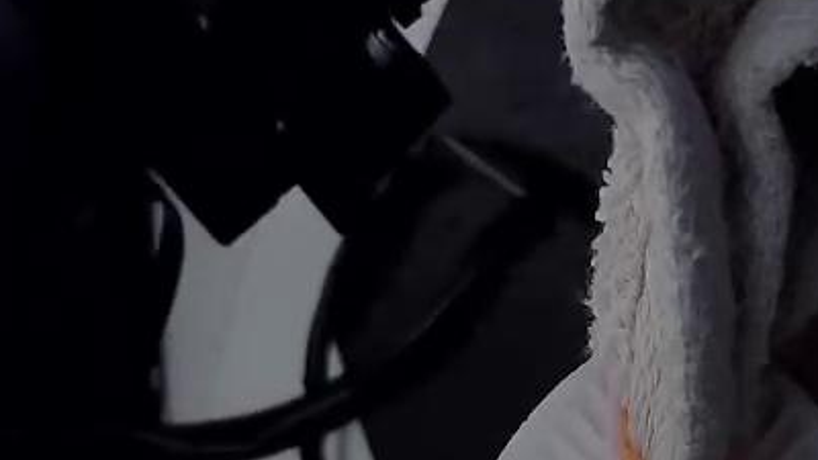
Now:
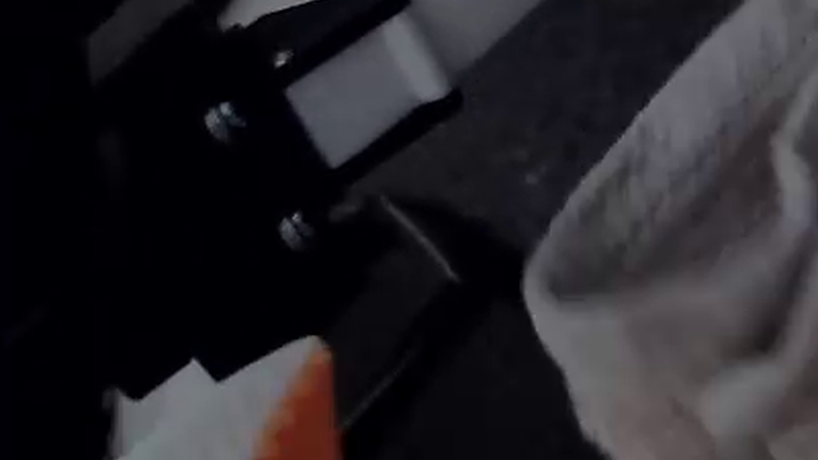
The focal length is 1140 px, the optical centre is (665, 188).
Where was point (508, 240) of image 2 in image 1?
[567, 162]
